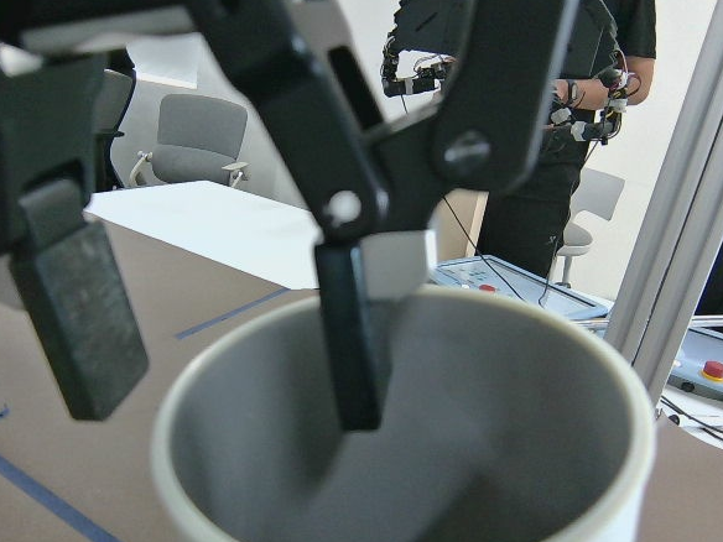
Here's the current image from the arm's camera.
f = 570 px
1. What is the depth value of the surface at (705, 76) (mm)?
448mm
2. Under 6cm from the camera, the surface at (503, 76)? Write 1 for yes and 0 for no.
0
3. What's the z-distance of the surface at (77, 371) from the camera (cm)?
12.3cm
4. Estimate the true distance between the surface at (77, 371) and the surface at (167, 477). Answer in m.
0.044m
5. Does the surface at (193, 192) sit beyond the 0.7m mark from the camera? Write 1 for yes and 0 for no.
1
